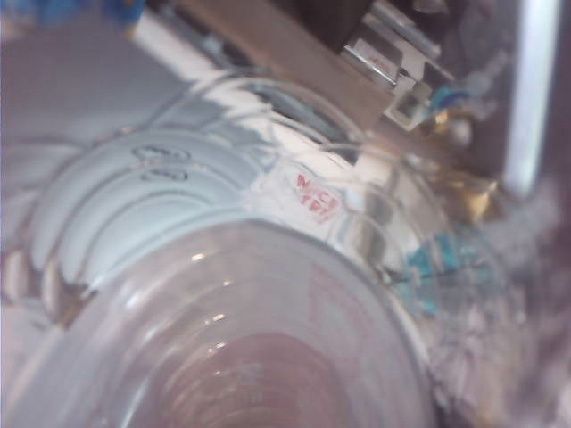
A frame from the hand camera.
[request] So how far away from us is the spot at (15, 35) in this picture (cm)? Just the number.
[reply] 32.1
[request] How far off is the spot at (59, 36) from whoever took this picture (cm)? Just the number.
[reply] 34.4
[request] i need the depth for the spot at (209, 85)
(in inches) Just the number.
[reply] 16.5
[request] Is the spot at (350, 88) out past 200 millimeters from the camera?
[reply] yes
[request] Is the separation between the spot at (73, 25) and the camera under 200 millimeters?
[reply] no
